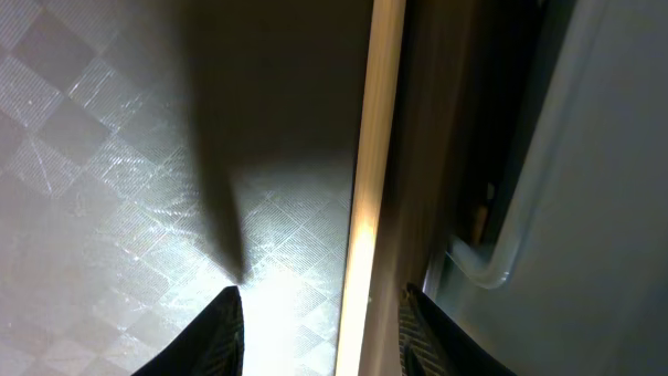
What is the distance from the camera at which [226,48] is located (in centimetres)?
7.8

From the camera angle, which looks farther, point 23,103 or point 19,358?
point 19,358

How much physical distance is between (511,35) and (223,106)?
7.1cm

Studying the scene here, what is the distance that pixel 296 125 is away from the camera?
8.7 cm

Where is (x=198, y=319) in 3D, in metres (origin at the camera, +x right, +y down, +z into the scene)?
(-0.028, 0.027, 0.073)

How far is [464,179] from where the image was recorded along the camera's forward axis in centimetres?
9.6

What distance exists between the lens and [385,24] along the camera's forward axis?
8.1 centimetres

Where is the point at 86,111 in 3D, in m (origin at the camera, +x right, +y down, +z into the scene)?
(-0.057, -0.018, 0.080)

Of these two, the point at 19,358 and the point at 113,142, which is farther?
the point at 19,358

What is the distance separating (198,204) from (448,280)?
0.232 ft

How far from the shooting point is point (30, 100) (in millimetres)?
77

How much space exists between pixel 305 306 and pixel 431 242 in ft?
0.140

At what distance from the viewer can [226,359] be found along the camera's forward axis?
6.4cm

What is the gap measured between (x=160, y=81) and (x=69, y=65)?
0.019 metres

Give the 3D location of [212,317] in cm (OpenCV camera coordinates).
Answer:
(-2.5, 2.7, 7.3)

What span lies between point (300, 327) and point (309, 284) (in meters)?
0.017

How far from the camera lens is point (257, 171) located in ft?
0.299

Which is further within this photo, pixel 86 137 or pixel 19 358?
pixel 19 358

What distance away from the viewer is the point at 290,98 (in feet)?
0.278

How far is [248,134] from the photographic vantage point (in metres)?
0.087

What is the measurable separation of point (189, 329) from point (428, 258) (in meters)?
0.065
